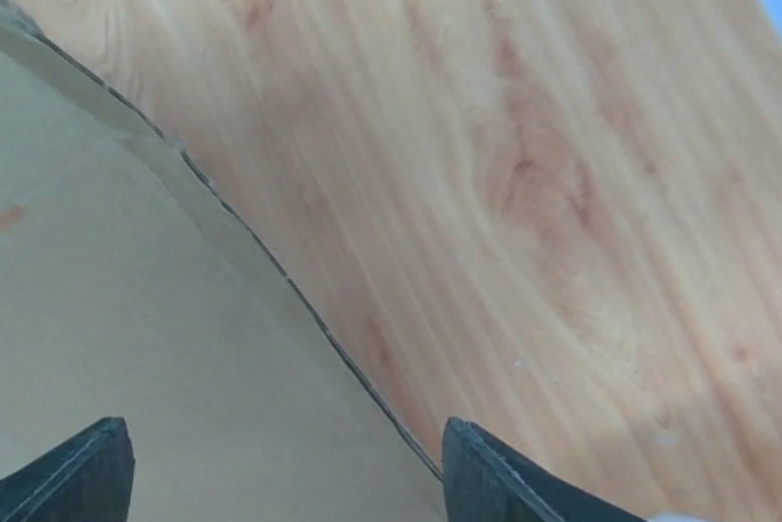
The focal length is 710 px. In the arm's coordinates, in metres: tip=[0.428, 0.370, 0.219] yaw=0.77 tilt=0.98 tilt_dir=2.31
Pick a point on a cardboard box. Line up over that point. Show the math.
Cardboard box: pixel (116, 309)
Spot straight below the gripper: (259, 432)
Offset right in the picture ≈ -0.043 m
Offset up in the picture ≈ 0.036 m
Picture right, in the arm's axes = (cos(yaw), sin(yaw)) = (cos(0.77), sin(0.77)) = (0.718, 0.696)
Picture up, in the arm's axes = (-sin(yaw), cos(yaw)) = (-0.696, 0.718)
Move = offset right × picture right + offset up × picture up = -0.043 × (0.718, 0.696) + 0.036 × (-0.696, 0.718) = (-0.056, -0.004) m
Target = tip + move = (0.428, 0.370) + (-0.056, -0.004) = (0.372, 0.366) m
Distance to move = √((-0.056)² + (-0.004)²) = 0.056 m
Lined up already (within 0.02 m)? 0.056 ≥ 0.02, so no
